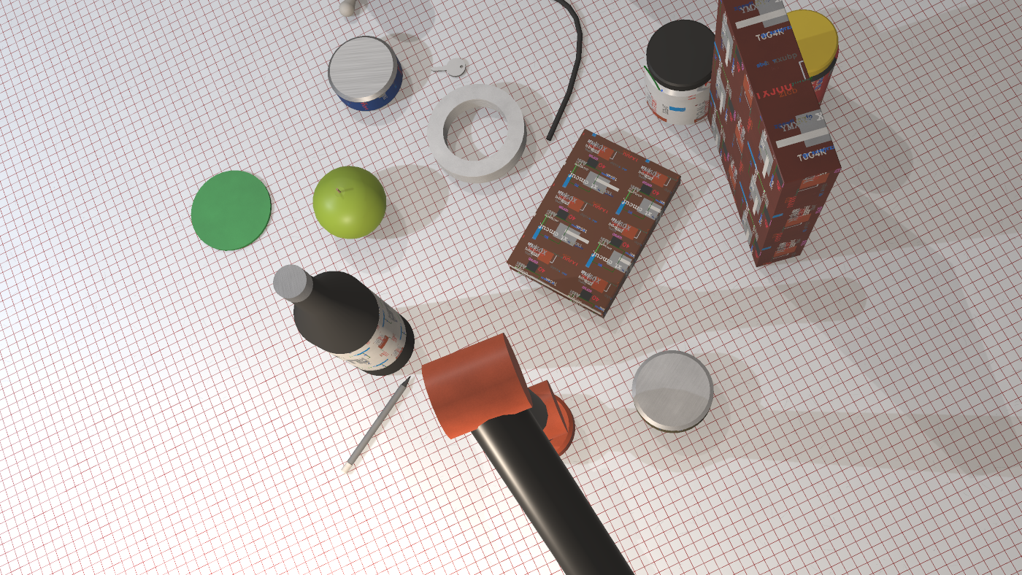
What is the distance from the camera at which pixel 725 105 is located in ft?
3.45

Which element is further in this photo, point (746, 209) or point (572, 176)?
point (572, 176)

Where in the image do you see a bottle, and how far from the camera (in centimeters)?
[347, 319], 98.2 centimeters

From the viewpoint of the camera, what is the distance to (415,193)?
1.23 m

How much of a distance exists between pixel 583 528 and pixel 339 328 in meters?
0.34

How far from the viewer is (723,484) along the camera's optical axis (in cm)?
110.0

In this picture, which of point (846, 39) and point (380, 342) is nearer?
point (380, 342)

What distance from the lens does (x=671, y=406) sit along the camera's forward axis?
109.1 centimetres

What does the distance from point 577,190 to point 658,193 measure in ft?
0.29

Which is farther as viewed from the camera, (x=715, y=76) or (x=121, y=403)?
(x=121, y=403)

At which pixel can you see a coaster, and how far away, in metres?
[231, 210], 1.250 metres

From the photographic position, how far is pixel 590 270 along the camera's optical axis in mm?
1147

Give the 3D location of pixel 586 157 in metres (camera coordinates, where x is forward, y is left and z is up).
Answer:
(1.178, -0.085, 0.147)

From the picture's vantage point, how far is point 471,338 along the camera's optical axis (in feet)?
3.86

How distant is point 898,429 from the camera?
108.7 cm

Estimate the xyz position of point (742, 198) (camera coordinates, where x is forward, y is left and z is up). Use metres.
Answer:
(1.110, -0.245, 0.095)

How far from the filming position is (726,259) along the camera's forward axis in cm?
115.4

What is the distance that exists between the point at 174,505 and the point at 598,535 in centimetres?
61.4

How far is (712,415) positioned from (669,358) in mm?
80
